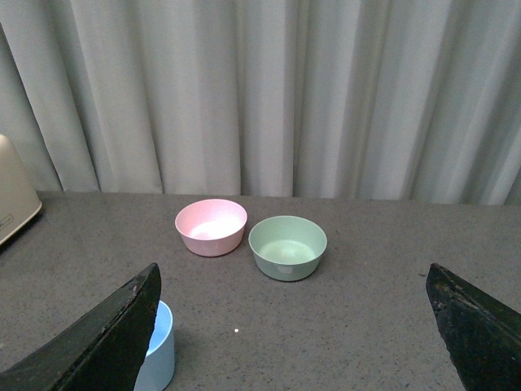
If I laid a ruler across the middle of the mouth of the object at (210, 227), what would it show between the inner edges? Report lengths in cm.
11.3

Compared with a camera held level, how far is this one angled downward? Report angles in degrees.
29

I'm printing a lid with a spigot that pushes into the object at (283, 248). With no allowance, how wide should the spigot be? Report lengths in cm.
10.8

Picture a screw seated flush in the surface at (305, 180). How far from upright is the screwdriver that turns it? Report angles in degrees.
89

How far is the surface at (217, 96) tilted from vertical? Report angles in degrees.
1

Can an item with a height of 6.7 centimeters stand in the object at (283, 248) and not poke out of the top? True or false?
false

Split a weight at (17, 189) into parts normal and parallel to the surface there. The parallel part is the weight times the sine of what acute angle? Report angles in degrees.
89

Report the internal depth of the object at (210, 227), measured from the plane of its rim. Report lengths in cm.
4.4

